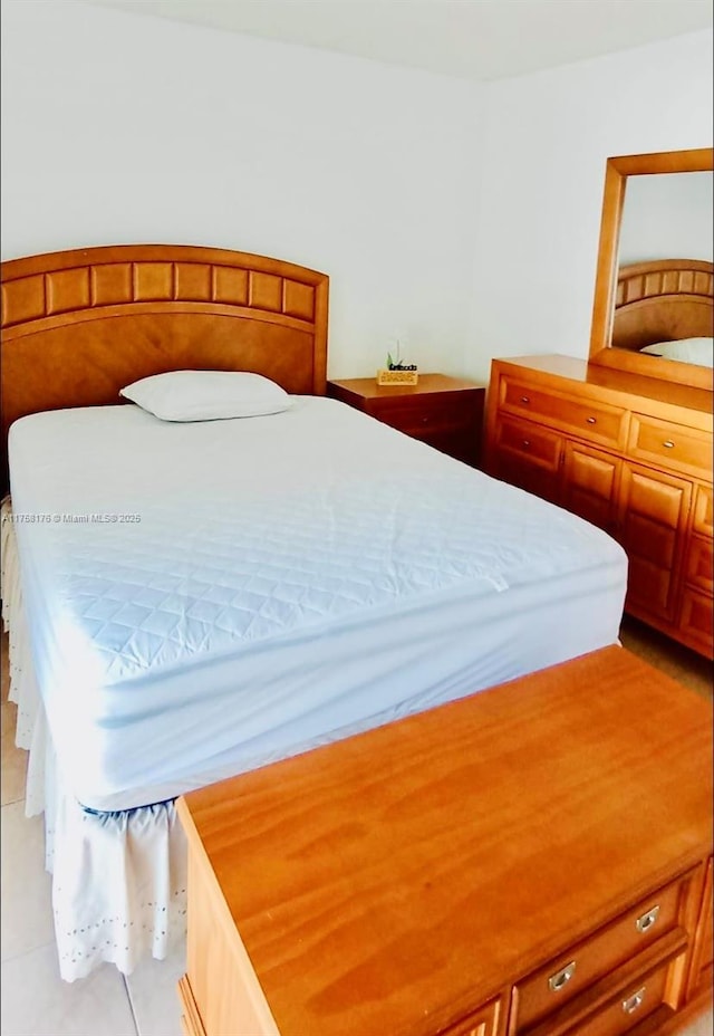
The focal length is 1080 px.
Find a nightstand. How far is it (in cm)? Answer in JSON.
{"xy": [423, 410], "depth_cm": 436.9}
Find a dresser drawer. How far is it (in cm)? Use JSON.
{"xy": [598, 955], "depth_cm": 225.9}
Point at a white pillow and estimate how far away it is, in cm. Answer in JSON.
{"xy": [206, 395], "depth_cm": 385.1}
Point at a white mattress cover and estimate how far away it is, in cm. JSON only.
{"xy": [273, 588], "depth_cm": 265.7}
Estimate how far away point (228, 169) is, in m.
3.91
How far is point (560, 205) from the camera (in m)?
4.02
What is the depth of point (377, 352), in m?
4.56
